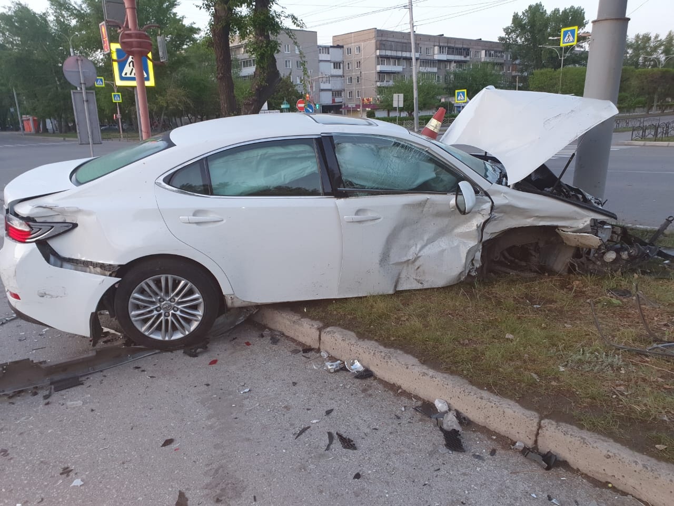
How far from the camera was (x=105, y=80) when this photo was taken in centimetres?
4775

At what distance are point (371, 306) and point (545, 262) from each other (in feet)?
6.04

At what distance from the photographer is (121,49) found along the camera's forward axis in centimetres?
834

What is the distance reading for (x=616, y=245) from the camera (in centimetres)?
445

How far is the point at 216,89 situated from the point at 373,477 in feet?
182

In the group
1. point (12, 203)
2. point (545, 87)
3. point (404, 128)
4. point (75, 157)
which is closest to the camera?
point (12, 203)

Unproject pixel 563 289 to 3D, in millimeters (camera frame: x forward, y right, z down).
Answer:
(4473, 2017, 326)

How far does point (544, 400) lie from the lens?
2900 millimetres

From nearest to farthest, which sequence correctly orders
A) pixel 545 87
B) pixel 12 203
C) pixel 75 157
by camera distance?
pixel 12 203 → pixel 75 157 → pixel 545 87

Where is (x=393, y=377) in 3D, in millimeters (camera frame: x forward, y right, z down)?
(3418, 385, 847)

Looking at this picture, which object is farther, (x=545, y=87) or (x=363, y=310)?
(x=545, y=87)

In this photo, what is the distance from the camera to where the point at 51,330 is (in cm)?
443

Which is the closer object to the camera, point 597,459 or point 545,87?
point 597,459

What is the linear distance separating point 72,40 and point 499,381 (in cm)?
5641

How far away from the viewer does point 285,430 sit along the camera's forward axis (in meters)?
2.99

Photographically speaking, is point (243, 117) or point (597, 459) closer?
point (597, 459)

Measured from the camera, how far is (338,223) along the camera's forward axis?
3.90 metres

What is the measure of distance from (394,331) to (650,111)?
69.2 metres

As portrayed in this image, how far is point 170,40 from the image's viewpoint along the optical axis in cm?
4706

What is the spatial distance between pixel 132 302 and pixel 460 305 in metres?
2.56

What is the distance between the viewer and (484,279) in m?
4.65

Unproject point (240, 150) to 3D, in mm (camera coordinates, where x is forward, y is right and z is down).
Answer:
(3846, -739, -784)

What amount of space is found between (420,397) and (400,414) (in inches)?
8.7
